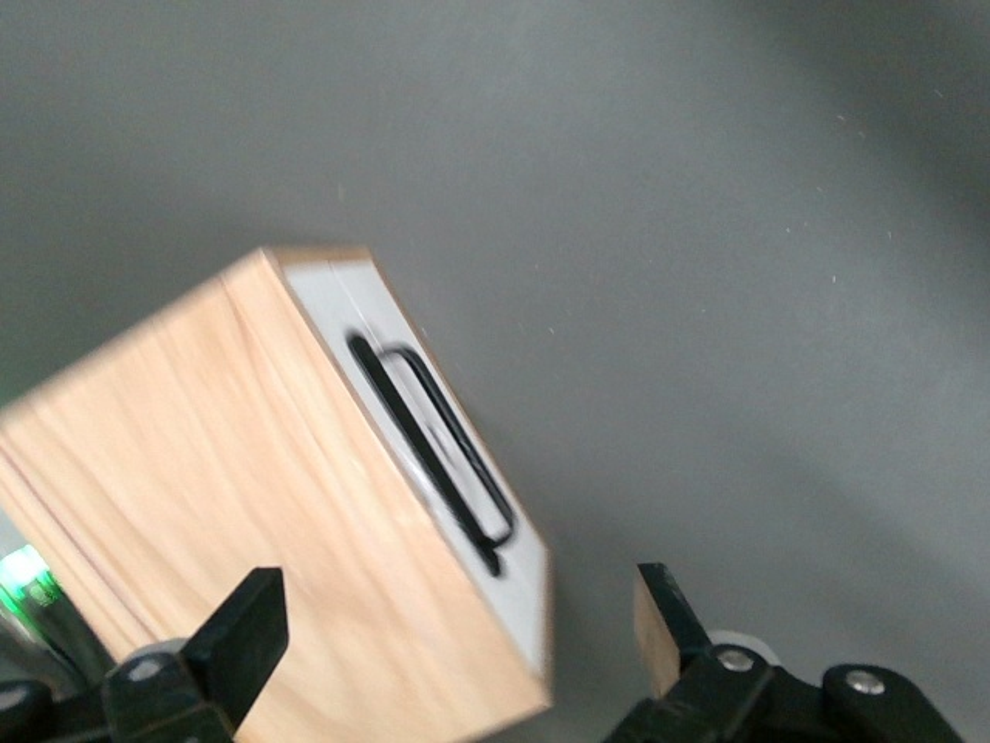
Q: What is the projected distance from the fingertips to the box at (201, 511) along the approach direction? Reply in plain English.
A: Roughly 0.223 m.
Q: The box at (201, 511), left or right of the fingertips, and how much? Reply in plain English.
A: Just about 0.186 m left.
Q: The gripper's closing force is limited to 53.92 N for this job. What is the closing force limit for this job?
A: The closing force limit is 53.92 N.
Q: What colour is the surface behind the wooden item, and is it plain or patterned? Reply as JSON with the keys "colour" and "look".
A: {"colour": "grey", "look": "plain"}
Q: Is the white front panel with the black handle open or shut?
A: The white front panel looks shut.
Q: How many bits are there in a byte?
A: Eight bits
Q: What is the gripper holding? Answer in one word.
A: Nothing
